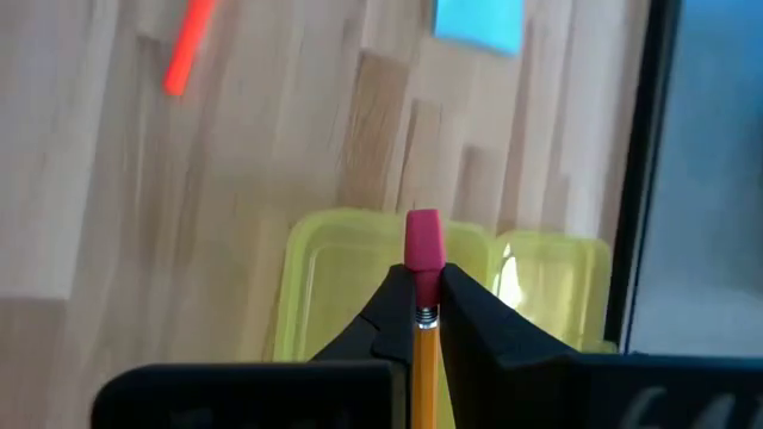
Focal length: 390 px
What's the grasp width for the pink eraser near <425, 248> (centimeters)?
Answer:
1.1 cm
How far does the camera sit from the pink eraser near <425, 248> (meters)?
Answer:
0.103 m
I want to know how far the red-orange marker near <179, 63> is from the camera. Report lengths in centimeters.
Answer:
20.8 cm
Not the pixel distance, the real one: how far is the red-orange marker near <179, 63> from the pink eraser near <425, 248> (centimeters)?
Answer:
18.7 cm
